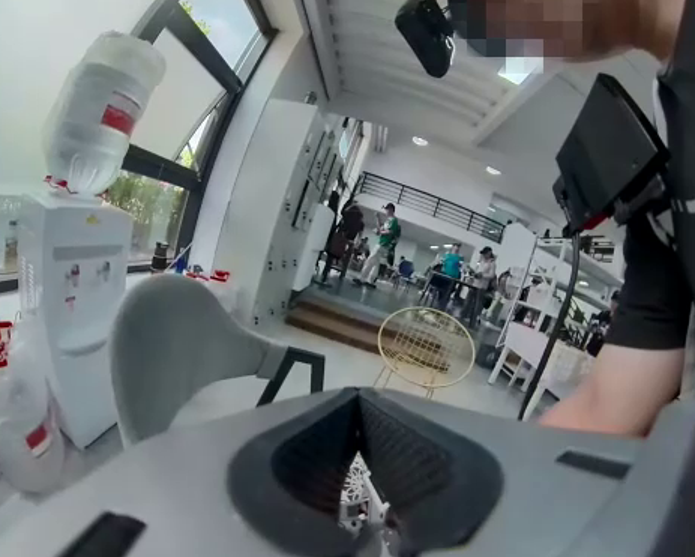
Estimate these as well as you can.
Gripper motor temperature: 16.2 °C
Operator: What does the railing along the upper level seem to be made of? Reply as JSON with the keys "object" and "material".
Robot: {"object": "railing", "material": "metal"}
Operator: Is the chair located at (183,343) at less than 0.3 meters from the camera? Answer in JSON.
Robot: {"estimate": false}
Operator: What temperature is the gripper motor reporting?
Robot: 16.2 °C
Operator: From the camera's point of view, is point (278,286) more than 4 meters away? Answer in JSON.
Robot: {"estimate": false}
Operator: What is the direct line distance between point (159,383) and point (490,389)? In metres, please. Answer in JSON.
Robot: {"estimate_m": 2.7}
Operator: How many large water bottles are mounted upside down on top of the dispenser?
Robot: Just one
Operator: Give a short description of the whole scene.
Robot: This is a tilted, wide-angle view of a bright indoor space with white walls, large windows and a raised area where several people are gathered. A water dispenser and a grey chair are on the left, and a round wire-framed seat is near the middle. On the right, someone with a blurred face and a bare forearm is close to the camera, and dark gripper parts show at the bottom.
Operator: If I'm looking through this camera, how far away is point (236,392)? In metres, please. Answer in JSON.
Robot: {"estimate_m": 1.2}
